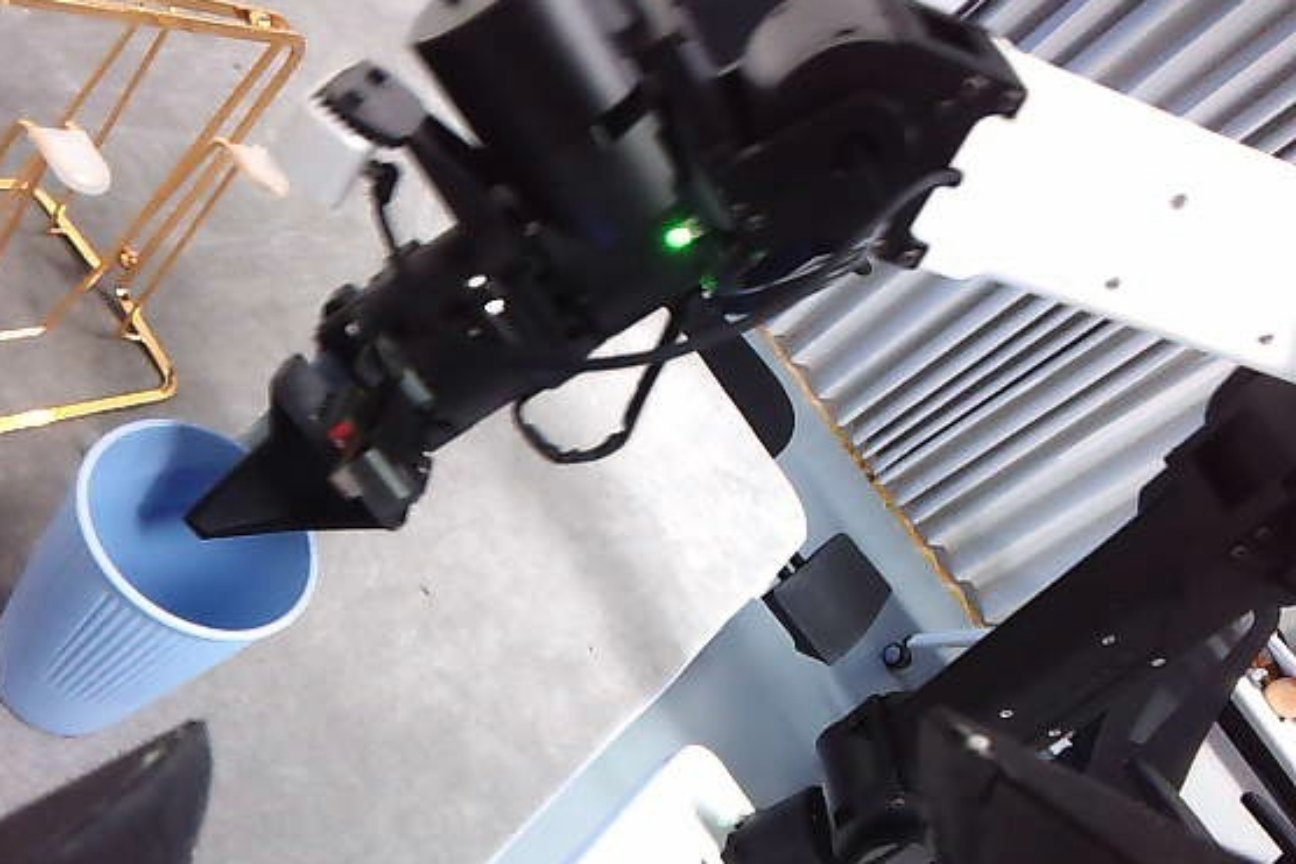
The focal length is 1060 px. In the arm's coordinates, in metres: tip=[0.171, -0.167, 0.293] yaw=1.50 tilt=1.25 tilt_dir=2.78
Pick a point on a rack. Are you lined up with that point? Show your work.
Rack: at (206, 145)
Where the gripper would land, going straight down: below the picture
Error right in the picture ~ -0.060 m
Error up in the picture ~ 0.361 m
Picture right, in the arm's axes = (cos(yaw), sin(yaw)) = (cos(1.50), sin(1.50)) = (0.071, 0.997)
Picture up, in the arm's axes = (-sin(yaw), cos(yaw)) = (-0.997, 0.071)
Move = error right * picture right + error up * picture up = -0.060 * (0.071, 0.997) + 0.361 * (-0.997, 0.071) = (-0.364, -0.034) m
New position = tip + move = (0.171, -0.167) + (-0.364, -0.034) = (-0.193, -0.201) m
Distance to move = sqrt((-0.364)**2 + (-0.034)**2) = 0.366 m
Lined up (within 0.02 m)? 0.366 >= 0.02, so no
